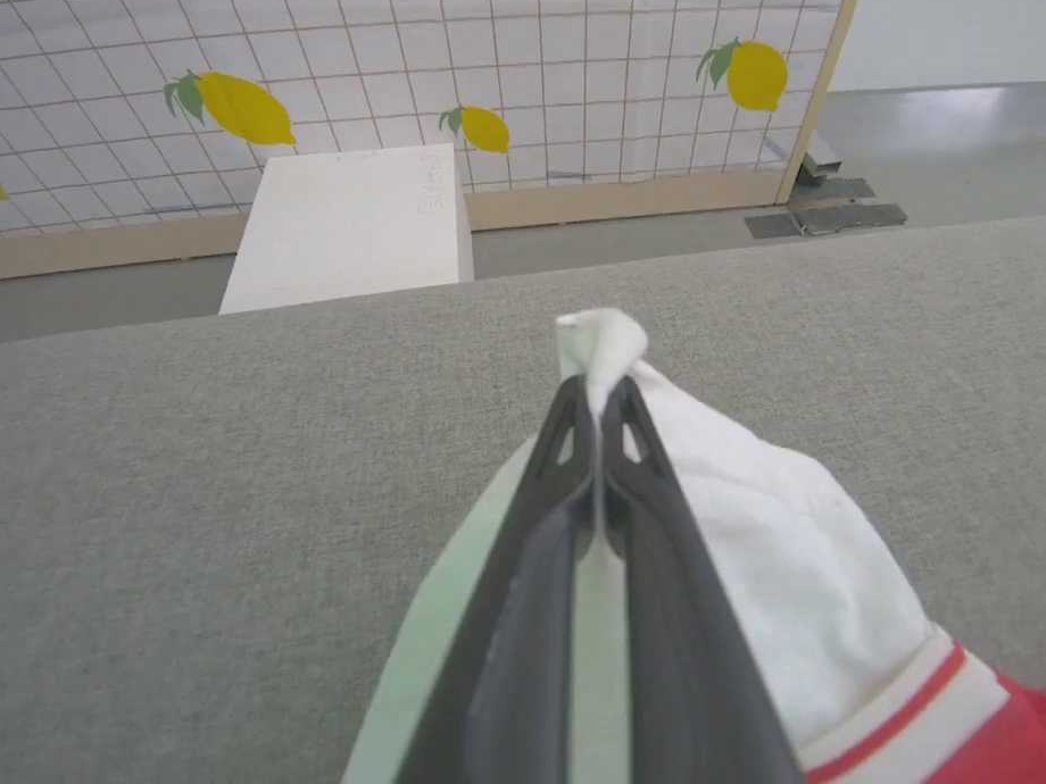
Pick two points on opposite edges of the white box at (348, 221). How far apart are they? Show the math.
Physical span ≈ 23.3 cm
Edges: (243, 236), (463, 206)
Apparent span = √((463 - 243)² + (236 - 206)²) = 222 px
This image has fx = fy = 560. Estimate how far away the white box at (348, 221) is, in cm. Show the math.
Distance = focal length · physical span / apparent span = 560 · 23.3 / 222 = 58.8 cm
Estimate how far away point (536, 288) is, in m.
0.249
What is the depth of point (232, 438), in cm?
19.2
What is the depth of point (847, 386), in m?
0.204
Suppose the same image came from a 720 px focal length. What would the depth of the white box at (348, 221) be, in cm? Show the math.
Distance = focal length · physical span / apparent span = 720 · 23.3 / 222 = 75.6 cm
